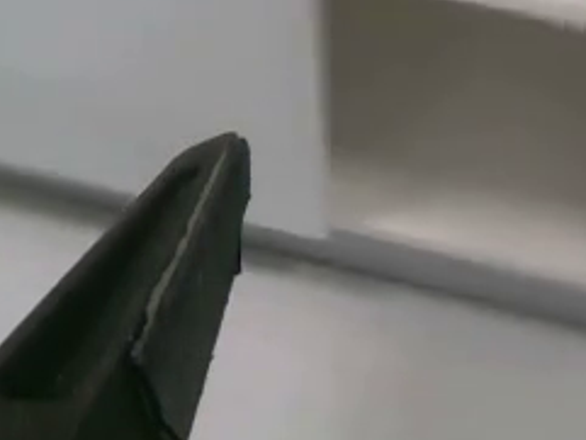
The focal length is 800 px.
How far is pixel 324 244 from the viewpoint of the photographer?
0.846m

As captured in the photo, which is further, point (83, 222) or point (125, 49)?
point (83, 222)

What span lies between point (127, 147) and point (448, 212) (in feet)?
0.980

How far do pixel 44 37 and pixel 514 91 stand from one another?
457mm

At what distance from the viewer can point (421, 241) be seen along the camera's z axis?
29.40 inches

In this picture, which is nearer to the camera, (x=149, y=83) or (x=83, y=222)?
(x=149, y=83)

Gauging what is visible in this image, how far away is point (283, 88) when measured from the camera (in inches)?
24.82

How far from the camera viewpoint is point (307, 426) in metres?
0.748

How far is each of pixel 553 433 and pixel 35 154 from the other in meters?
0.555

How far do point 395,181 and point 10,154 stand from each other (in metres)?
0.368

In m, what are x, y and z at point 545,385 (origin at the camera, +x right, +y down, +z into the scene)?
(0.243, 0.161, 0.744)

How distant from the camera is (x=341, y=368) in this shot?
2.555 feet

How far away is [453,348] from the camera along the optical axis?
0.778 m

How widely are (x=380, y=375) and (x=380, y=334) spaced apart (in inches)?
1.76

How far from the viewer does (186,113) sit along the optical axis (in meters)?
0.697

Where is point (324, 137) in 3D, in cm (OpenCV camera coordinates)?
(2.8, -6.8, 66.0)

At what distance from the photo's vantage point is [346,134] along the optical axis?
81.8 centimetres

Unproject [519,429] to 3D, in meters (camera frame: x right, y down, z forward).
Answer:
(0.210, 0.196, 0.723)

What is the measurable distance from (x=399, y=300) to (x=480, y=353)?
0.328 feet

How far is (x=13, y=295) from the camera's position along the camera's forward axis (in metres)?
0.869
